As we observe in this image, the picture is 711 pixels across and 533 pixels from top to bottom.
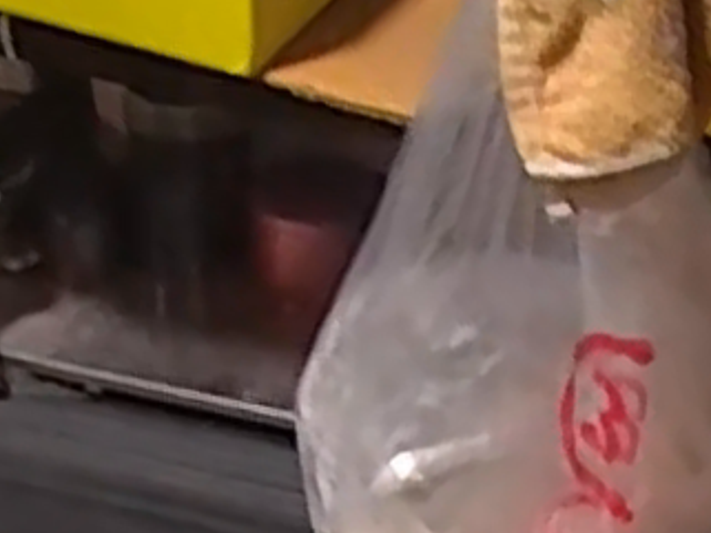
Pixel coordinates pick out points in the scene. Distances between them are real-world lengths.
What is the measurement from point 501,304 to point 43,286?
43.7cm

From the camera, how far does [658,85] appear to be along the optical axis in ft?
2.035

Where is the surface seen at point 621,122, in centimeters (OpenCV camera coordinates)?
(10.6, -5.7, 62.4)

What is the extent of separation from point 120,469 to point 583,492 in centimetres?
31.6

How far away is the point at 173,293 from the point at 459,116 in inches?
18.09

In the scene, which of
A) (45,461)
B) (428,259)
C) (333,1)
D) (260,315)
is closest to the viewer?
(428,259)

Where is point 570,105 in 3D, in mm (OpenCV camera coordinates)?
(87, -65, 634)

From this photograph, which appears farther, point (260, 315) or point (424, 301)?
point (260, 315)

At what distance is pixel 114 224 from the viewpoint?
3.579 feet

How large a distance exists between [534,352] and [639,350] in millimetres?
50

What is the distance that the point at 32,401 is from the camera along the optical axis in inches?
39.95

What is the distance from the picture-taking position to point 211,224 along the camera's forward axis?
1104 millimetres

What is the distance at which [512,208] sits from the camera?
72.7cm

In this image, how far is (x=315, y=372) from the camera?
2.689 ft

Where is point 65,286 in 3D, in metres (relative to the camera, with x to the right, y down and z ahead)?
(-0.199, 0.014, 1.089)

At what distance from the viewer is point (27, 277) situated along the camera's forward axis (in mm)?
1082

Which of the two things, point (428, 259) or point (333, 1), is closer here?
point (428, 259)

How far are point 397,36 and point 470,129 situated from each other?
0.143 m

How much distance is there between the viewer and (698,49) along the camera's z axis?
629 mm

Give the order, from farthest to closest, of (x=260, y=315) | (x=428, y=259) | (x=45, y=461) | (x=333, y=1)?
1. (x=260, y=315)
2. (x=45, y=461)
3. (x=333, y=1)
4. (x=428, y=259)

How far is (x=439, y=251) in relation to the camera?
729 mm

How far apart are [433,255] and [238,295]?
0.423 metres

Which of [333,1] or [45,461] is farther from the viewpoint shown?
[45,461]
